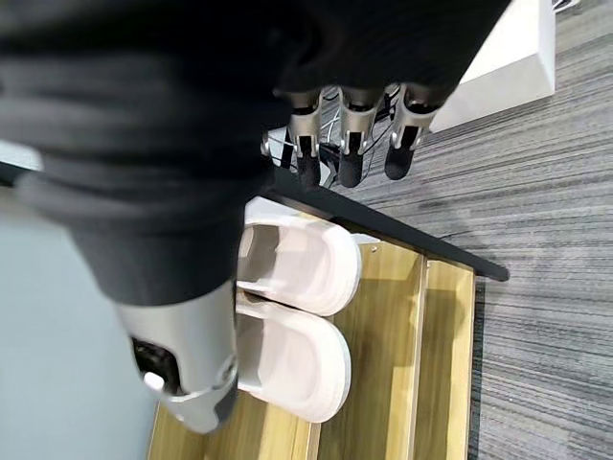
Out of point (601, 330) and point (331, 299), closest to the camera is point (331, 299).
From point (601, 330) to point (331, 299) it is 49.8 centimeters.
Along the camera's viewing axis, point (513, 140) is 61.6 centimeters out.
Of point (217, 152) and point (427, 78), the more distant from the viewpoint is point (427, 78).
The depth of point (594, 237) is 49.9 centimeters.
